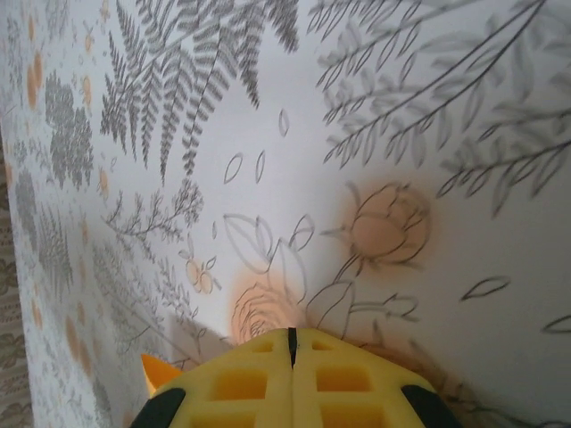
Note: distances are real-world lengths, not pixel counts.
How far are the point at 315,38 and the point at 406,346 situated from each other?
73 mm

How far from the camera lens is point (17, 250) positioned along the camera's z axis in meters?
0.536

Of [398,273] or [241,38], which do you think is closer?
[398,273]

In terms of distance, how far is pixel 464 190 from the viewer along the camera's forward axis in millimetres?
62

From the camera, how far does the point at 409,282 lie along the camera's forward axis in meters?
0.072

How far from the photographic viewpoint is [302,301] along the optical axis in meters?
0.095

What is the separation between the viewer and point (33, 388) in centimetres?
56.6

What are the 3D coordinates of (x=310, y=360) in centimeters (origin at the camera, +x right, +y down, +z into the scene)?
(0.5, 3.1, 7.2)

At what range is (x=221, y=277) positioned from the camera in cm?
12.3

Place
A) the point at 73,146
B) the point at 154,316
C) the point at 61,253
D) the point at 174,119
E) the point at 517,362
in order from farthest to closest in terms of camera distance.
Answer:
the point at 61,253, the point at 73,146, the point at 154,316, the point at 174,119, the point at 517,362

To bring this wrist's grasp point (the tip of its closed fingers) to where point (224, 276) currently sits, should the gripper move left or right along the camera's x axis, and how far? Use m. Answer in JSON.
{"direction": "left", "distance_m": 0.023}

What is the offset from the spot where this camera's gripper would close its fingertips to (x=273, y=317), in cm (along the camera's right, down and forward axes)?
(-0.6, -0.4, 1.2)

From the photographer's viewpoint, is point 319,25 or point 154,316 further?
point 154,316

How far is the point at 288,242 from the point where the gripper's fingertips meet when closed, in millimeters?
28

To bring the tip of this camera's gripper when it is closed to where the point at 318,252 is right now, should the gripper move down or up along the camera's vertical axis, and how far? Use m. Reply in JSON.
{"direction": "up", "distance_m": 0.026}

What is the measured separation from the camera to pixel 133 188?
0.567ft

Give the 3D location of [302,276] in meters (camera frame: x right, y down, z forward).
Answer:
(0.004, 0.017, 0.094)

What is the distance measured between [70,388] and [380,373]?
395 millimetres

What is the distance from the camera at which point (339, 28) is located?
78 millimetres

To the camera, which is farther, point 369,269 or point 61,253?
point 61,253

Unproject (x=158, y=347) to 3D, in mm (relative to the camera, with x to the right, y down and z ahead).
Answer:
(-64, 66, 171)

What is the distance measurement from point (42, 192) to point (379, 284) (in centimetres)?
37.7

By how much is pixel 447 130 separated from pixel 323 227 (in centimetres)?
3.6

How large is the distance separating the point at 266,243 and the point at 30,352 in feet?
2.090

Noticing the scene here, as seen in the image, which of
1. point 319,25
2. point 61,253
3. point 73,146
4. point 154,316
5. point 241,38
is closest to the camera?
point 319,25

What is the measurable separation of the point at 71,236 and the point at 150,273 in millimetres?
150

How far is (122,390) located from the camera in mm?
221
